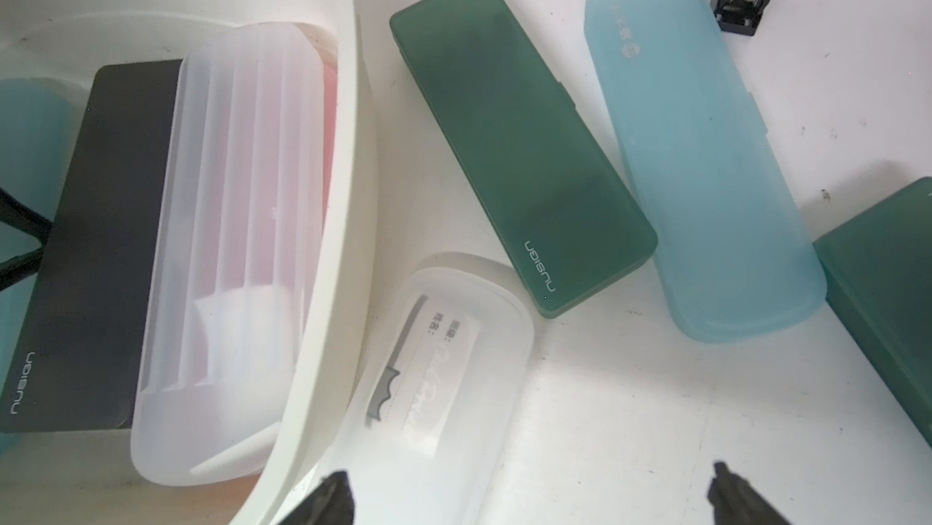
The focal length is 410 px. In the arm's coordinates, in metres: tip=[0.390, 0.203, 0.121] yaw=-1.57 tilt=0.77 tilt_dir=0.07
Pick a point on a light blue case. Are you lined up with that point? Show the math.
Light blue case: pixel (740, 271)
Going straight down, the gripper lands at: (537, 446)
Offset right in the image ~ 0.101 m
Offset up in the image ~ 0.079 m
Image right, in the arm's axes = (cos(yaw), sin(yaw)) = (cos(-1.57), sin(-1.57)) = (0.001, -1.000)
Image up, in the arm's axes = (-sin(yaw), cos(yaw)) = (1.000, 0.001)
Move = offset right * image right + offset up * image up = 0.101 * (0.001, -1.000) + 0.079 * (1.000, 0.001) = (0.079, -0.101) m
Goal = tip + move = (0.390, 0.203) + (0.079, -0.101) = (0.469, 0.102) m
Length of the move = sqrt(0.079**2 + (-0.101)**2) = 0.128 m
Lined up (within 0.02 m)? 0.128 >= 0.02, so no
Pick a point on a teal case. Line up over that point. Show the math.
Teal case: pixel (576, 235)
Going straight down, the gripper lands at: (537, 446)
Offset right in the image ~ 0.020 m
Offset up in the image ~ 0.094 m
Image right, in the arm's axes = (cos(yaw), sin(yaw)) = (cos(-1.57), sin(-1.57)) = (0.001, -1.000)
Image up, in the arm's axes = (-sin(yaw), cos(yaw)) = (1.000, 0.001)
Move = offset right * image right + offset up * image up = 0.020 * (0.001, -1.000) + 0.094 * (1.000, 0.001) = (0.094, -0.020) m
Goal = tip + move = (0.390, 0.203) + (0.094, -0.020) = (0.484, 0.183) m
Length of the move = sqrt(0.094**2 + (-0.020)**2) = 0.096 m
Lined up before moving (within 0.02 m)? 0.096 >= 0.02, so no
